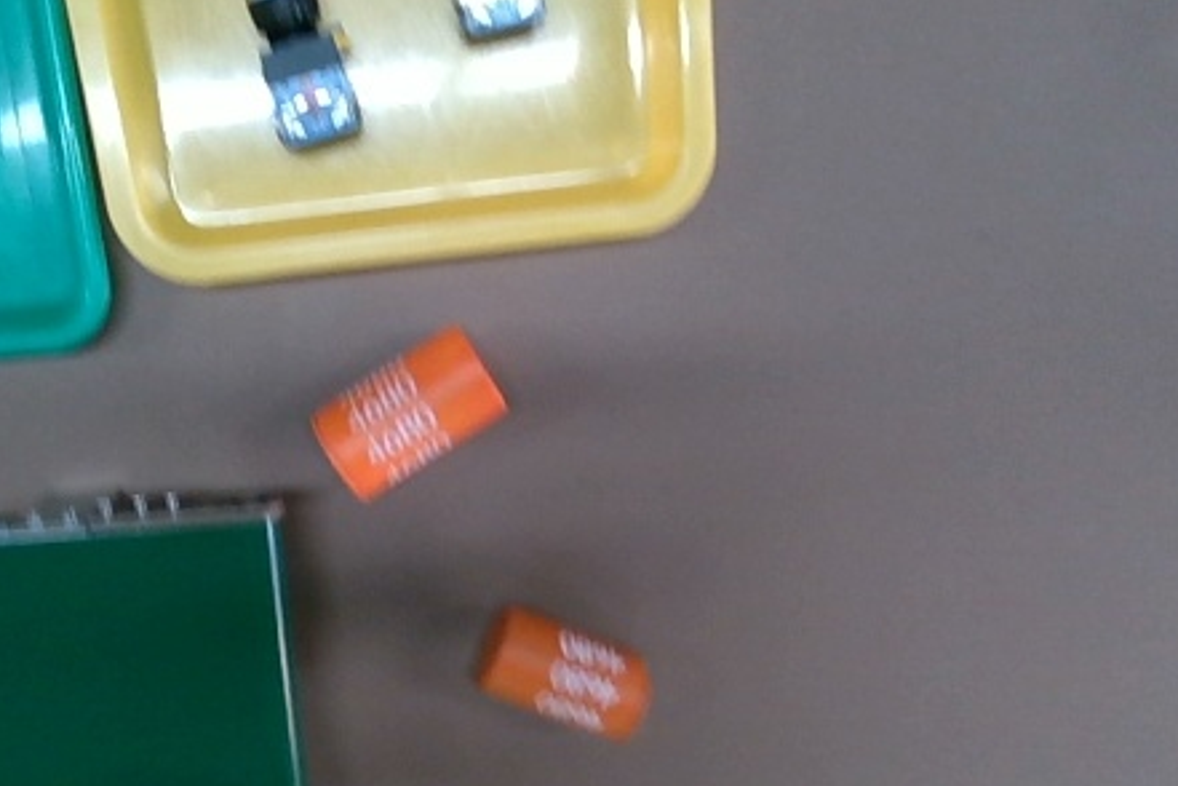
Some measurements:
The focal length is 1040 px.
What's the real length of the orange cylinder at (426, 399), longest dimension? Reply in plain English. The longest measurement of the orange cylinder at (426, 399) is around 82 millimetres.
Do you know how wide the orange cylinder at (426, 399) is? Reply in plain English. The breadth of the orange cylinder at (426, 399) is about 46 millimetres.
